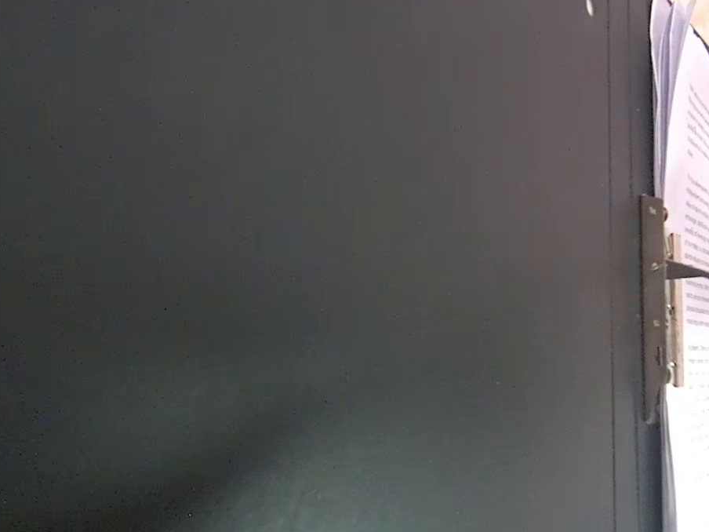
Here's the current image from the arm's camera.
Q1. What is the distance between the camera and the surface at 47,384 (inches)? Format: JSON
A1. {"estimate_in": 3.7}

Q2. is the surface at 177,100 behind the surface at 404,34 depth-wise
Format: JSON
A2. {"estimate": false}

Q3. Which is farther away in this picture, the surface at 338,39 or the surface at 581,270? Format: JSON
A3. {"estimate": "surface at 581,270"}

